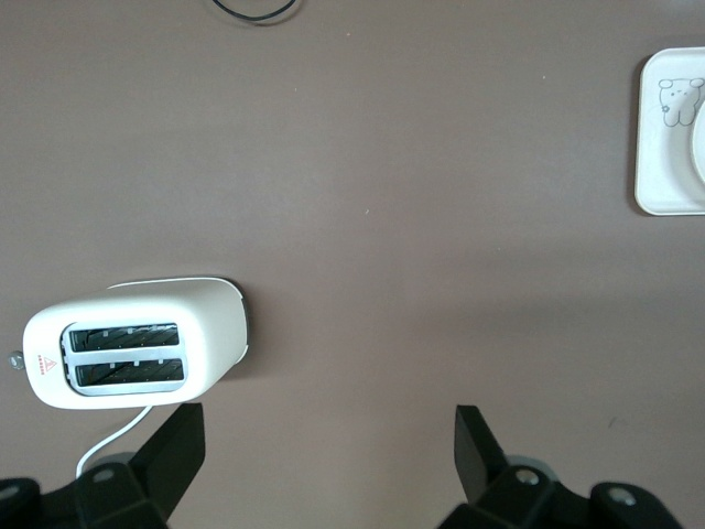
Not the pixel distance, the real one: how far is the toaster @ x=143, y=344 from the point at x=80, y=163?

about 306 mm

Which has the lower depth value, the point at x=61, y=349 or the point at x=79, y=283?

the point at x=61, y=349

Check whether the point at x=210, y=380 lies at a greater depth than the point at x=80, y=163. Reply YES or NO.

NO

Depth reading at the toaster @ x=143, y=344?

about 512 mm

